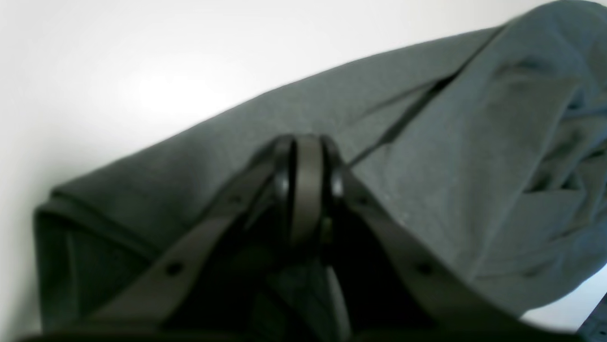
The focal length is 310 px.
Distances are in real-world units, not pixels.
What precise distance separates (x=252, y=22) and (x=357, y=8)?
52 mm

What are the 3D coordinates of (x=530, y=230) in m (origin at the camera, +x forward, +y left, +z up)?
(0.185, -0.138, -0.036)

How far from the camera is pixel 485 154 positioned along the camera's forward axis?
0.16 metres

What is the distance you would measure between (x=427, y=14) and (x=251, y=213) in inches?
5.64

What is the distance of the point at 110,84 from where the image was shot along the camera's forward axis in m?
0.11

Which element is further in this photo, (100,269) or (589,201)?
(589,201)

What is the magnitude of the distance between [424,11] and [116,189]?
164 millimetres

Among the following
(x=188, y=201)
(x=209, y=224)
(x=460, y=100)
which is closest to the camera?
(x=209, y=224)

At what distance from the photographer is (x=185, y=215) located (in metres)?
0.11

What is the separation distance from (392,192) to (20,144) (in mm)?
143

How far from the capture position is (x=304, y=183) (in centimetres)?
9.4

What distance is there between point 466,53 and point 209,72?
138 millimetres

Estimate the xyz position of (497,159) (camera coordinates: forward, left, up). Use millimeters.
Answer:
(165, -104, 6)

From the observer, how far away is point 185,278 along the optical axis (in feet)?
0.20

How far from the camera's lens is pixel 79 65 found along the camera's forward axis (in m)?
0.10

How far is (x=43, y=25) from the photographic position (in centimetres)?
9.7

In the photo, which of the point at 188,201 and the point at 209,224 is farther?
the point at 188,201

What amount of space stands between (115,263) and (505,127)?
19.2cm

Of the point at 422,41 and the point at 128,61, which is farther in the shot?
the point at 422,41

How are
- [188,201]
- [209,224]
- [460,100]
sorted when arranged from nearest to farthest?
[209,224] → [188,201] → [460,100]

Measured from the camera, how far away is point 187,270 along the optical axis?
0.06 metres

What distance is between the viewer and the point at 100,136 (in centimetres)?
10.9

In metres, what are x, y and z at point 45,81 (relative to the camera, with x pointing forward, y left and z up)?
(0.100, 0.085, 0.030)
